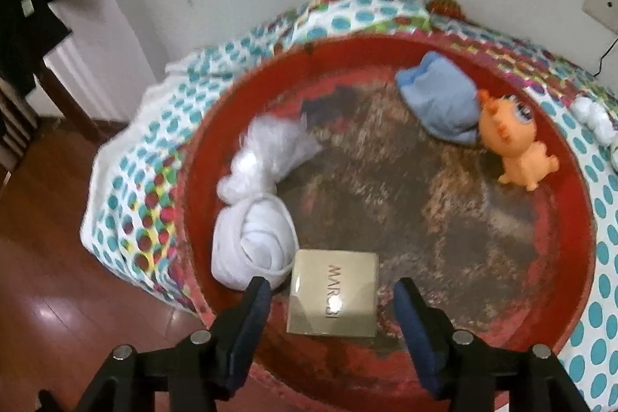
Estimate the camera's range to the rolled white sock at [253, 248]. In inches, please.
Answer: Estimated at 5.6 in.
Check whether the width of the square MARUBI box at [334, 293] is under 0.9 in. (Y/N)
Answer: N
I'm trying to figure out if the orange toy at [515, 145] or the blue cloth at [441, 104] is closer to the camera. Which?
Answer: Pretty sure it's the orange toy.
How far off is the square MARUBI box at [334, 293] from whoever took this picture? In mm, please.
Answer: Roughly 133 mm.
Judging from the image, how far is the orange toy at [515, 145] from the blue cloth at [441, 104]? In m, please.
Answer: Estimated: 0.070 m.
